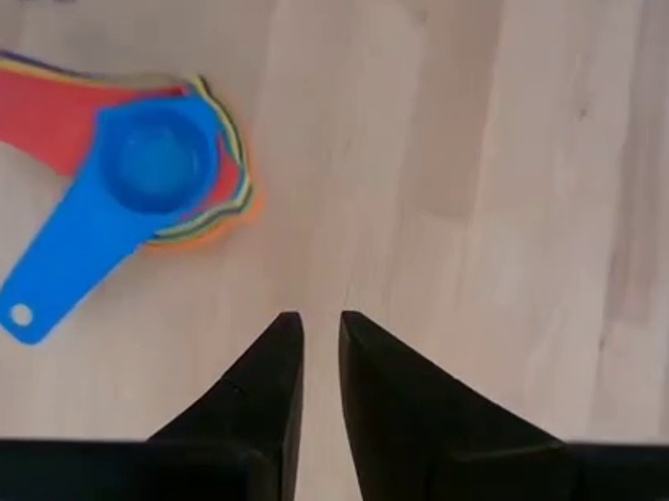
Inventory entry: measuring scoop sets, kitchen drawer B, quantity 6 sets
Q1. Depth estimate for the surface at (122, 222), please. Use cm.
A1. 22.0 cm

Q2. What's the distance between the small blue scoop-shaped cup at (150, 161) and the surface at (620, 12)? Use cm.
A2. 32.7 cm

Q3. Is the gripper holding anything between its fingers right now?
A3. No, nothing

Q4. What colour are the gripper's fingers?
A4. Black

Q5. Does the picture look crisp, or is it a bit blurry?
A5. A bit blurry

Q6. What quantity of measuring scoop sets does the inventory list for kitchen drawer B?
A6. 6 sets

